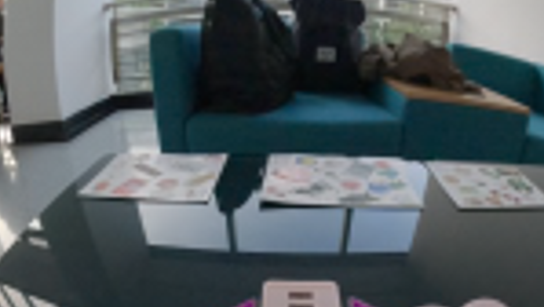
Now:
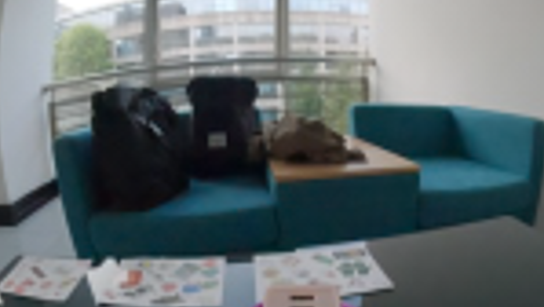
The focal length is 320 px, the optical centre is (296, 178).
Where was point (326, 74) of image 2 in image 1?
[410, 14]
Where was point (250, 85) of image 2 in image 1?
[358, 6]
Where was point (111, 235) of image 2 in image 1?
[212, 138]
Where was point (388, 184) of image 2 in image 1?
[504, 121]
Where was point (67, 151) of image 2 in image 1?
[171, 45]
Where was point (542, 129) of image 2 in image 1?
out of view
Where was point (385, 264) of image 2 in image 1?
[543, 187]
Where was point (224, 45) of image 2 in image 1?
out of view
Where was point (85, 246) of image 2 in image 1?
[178, 152]
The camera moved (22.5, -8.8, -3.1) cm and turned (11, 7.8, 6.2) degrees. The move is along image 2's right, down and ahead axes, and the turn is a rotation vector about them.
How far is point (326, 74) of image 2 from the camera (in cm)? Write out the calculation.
Match in image 1: (410, 14)
Lens distortion: too large to triangulate
Depth by eye ≈ 292.2 cm
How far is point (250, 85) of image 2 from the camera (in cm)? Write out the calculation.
Match in image 1: (358, 6)
Lens distortion: too large to triangulate
Depth by eye ≈ 136.0 cm
